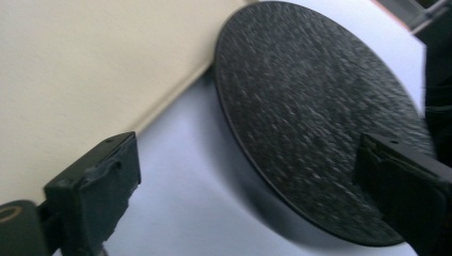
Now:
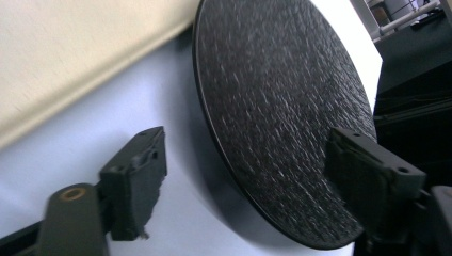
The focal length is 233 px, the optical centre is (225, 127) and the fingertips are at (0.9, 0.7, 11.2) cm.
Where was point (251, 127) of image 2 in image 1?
[279, 137]
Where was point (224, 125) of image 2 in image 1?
[251, 139]
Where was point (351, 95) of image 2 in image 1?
[385, 90]
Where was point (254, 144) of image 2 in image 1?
[284, 152]
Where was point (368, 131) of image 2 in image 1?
[414, 123]
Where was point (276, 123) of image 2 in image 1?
[305, 130]
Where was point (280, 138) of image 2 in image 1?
[311, 143]
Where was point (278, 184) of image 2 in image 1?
[314, 185]
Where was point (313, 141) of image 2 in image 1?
[349, 141]
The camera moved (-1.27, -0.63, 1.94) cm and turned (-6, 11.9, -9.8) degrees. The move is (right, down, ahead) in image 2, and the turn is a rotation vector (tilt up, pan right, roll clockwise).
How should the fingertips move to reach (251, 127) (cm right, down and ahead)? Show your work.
In image 1: (279, 137)
Lens distortion: small
Without the rotation = (279, 137) rotated by (6, -11.9, 9.8) degrees = (229, 117)
Shift in x = 229 − 251 = -22 px
Pixels from centre = 229 − 225 = 4 px
Depth = (focal length × move right − pixels from centre × move ahead) / shift = (233 × (-1.27) − 4 × 1.94) / (-22) = (-295.91 − 7.76) / (-22) = -303.67 / (-22) = 13.8 cm
Right of the camera = (x − centre x) × depth / focal length = (251 − 225) × 13.8 / 233 = 1.5 cm
Down from the camera = (y − centre y) × depth / focal length = (127 − 127) × 13.8 / 233 = 0.0 cm
Offset = (right, down, depth) − fingertips = (1.5, 0.0, 13.8) − (0.9, 0.7, 11.2) = (0.6, -0.7, 2.6) cm
Between the fingers? no
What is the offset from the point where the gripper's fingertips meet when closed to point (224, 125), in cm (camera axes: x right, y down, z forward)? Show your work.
In image 1: (251, 139)
Lens distortion: small
Without the rotation = (251, 139) rotated by (6, -11.9, 9.8) degrees = (202, 115)
Shift in x = 202 − 224 = -22 px
Pixels from centre = 202 − 225 = -23 px
Depth = (focal length × move right − pixels from centre × move ahead) / shift = (233 × (-1.27) − (-23) × 1.94) / (-22) = (-295.91 − (-44.62)) / (-22) = -251.29 / (-22) = 11.4 cm
Right of the camera = (x − centre x) × depth / focal length = (224 − 225) × 11.4 / 233 = 0.0 cm
Down from the camera = (y − centre y) × depth / focal length = (125 − 127) × 11.4 / 233 = -0.1 cm
Offset = (right, down, depth) − fingertips = (0.0, -0.1, 11.4) − (0.9, 0.7, 11.2) = (-0.9, -0.8, 0.2) cm
Between the fingers? yes
